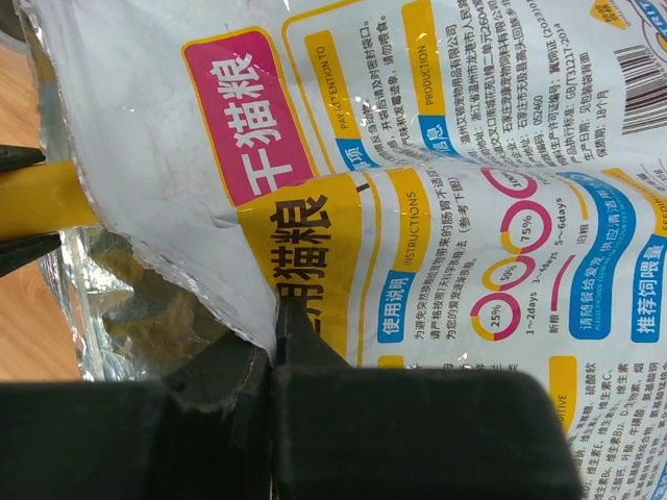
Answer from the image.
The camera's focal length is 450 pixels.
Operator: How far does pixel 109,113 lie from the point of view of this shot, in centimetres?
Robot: 13.2 cm
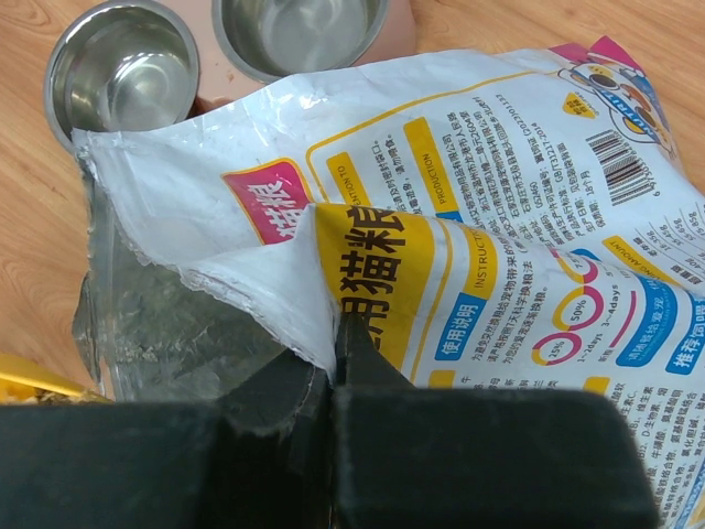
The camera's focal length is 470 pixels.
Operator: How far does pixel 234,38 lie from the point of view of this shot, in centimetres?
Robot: 35.7 cm
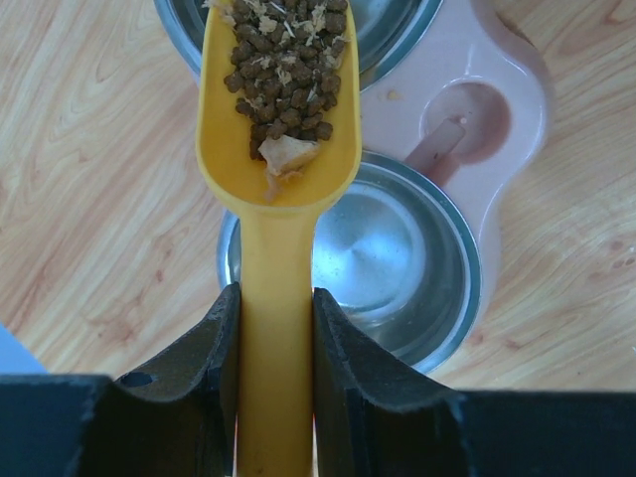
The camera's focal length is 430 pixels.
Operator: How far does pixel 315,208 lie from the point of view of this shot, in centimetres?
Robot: 13.9 cm
